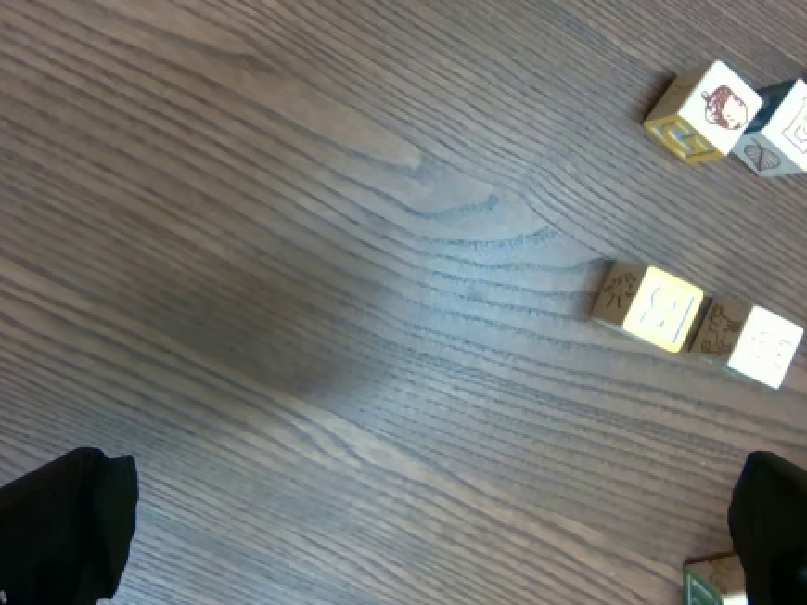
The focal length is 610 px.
Input: What direction, left or right, puts the gripper in line with the yellow cube at (650, 301)?
Output: The answer is right.
Input: What's the range from the camera to the yellow cube at (650, 301)? A rough figure will do.
Output: It's about 261 mm away.
